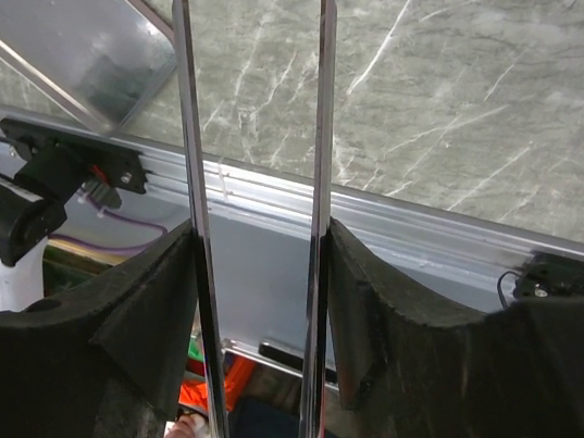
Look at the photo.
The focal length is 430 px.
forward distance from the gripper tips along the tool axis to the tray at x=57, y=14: 26.2 centimetres
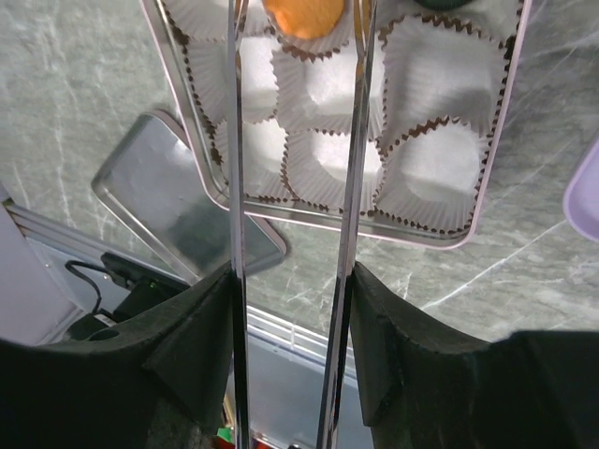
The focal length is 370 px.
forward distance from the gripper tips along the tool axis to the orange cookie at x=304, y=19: 12.2 centimetres
